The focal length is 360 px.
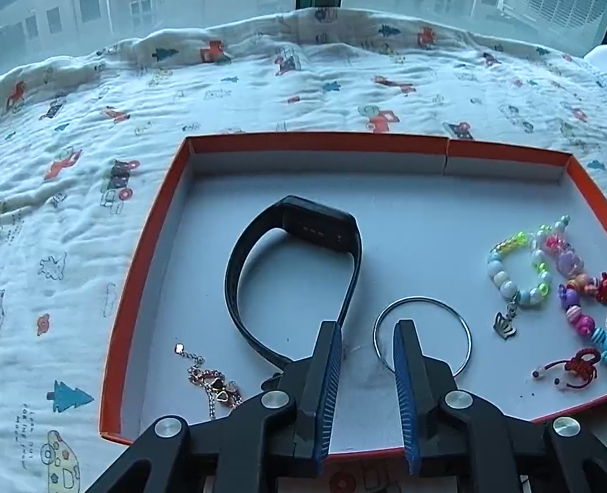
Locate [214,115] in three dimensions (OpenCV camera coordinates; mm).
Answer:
(-83, -114, 296)

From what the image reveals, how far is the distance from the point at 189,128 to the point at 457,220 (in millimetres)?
226

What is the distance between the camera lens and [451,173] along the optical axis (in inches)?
9.53

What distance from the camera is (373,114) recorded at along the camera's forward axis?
29.8 cm

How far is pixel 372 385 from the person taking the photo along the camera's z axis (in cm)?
15.1

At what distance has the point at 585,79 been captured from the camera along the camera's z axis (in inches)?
15.26

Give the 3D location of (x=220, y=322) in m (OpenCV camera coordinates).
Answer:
(-0.043, 0.038, 0.174)

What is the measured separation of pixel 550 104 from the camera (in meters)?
0.337

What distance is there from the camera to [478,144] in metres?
0.227

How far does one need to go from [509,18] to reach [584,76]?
0.159m

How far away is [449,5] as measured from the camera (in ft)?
1.330

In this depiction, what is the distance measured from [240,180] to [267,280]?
8.5 cm

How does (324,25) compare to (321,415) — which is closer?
(321,415)

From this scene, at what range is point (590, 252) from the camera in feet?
0.634

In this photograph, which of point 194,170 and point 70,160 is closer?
point 194,170

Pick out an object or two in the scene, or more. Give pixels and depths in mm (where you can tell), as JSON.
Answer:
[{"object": "crown charm", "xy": [505, 326], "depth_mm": 164}, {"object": "orange-rimmed tray", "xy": [320, 143], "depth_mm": 234}, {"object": "red knotted cord", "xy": [575, 365]}, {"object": "silver hoop", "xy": [421, 335]}, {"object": "gold chain", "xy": [211, 383]}, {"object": "bright candy-bead bracelet", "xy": [591, 297]}]

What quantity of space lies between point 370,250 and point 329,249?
0.077 ft

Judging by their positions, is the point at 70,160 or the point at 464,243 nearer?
the point at 464,243
